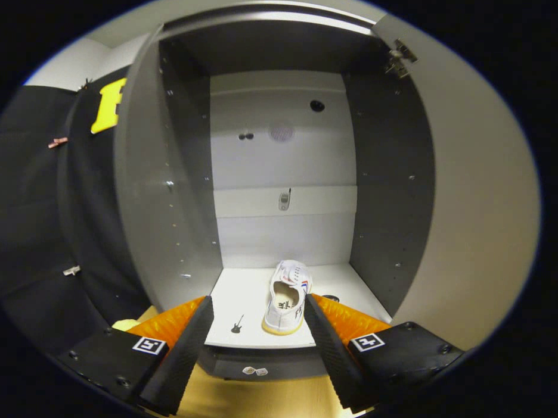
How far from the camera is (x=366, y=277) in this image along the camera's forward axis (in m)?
0.382

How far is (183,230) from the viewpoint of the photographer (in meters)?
0.280

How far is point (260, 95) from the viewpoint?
396mm

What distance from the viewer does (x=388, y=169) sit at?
0.304 meters

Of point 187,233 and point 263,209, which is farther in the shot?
point 263,209

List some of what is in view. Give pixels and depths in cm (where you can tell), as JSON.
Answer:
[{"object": "cabinet", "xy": [249, 292], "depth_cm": 37.4}, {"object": "door", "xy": [470, 203]}]

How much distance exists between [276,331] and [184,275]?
0.598ft

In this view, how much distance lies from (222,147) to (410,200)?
15.76 inches

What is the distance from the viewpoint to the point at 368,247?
1.285ft

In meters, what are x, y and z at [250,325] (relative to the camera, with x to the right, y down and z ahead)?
(-0.044, 0.228, 0.275)

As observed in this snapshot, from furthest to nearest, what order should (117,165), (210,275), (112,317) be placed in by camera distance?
(112,317)
(210,275)
(117,165)

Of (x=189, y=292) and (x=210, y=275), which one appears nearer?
(x=189, y=292)

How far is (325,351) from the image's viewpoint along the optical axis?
0.263ft

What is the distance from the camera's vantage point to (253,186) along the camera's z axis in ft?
1.460

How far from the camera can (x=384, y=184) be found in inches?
12.70

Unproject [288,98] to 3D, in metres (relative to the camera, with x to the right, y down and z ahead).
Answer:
(0.031, -0.305, 0.400)

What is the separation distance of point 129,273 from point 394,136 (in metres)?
0.955

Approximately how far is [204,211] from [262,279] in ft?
0.727
